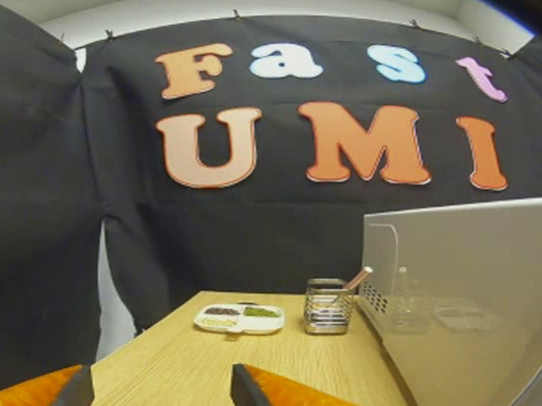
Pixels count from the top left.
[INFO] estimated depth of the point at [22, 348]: 539 millimeters
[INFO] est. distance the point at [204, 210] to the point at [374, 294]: 600 millimeters
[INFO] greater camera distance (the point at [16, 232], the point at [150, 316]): the point at [150, 316]
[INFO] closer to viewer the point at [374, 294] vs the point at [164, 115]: the point at [374, 294]
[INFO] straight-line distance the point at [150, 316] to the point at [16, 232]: 586 millimeters
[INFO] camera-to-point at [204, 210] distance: 962 millimeters
